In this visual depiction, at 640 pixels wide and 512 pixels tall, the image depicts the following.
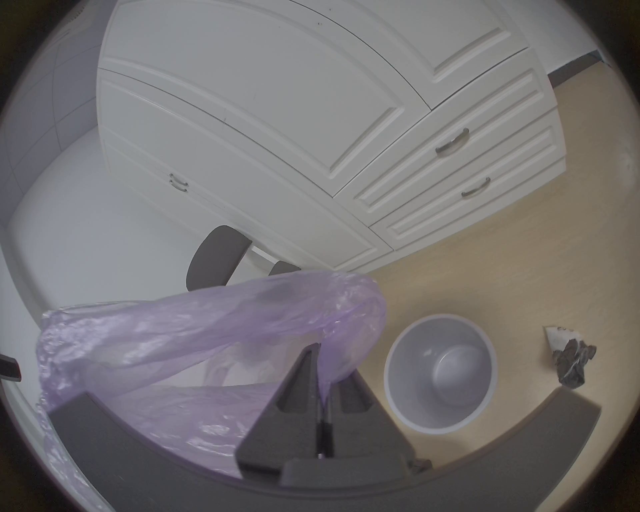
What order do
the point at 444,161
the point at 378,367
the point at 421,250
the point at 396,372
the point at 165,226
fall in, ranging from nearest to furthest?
the point at 396,372
the point at 444,161
the point at 378,367
the point at 421,250
the point at 165,226

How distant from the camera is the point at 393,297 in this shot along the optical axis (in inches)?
27.80

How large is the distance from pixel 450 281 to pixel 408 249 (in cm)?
24.0

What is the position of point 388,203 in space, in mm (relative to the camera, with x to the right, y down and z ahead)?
(234, -181, 551)

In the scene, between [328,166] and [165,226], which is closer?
[328,166]

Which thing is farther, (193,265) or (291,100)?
(193,265)

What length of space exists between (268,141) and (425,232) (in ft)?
2.124

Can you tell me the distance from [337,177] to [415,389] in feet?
2.103

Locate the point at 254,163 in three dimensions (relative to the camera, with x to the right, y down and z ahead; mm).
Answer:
(-224, -319, 526)

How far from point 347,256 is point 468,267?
51.6 centimetres

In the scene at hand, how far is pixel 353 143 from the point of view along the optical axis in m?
0.425

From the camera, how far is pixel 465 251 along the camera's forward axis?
20.49 inches

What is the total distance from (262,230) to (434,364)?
861mm

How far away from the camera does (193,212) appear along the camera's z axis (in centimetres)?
79.3

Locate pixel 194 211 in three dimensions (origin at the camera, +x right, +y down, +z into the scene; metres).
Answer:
(-0.675, -0.244, 0.784)

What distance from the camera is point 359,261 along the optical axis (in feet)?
2.770

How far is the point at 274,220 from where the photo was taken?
2.406ft

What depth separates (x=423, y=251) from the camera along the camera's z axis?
68.4 cm

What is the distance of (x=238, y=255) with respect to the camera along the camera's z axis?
2.581 feet

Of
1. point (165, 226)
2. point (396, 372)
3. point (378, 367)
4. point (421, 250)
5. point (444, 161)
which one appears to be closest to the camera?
point (396, 372)

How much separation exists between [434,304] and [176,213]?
1376mm

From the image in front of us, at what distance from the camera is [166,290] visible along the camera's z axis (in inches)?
33.92

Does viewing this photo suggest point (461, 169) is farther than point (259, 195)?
No
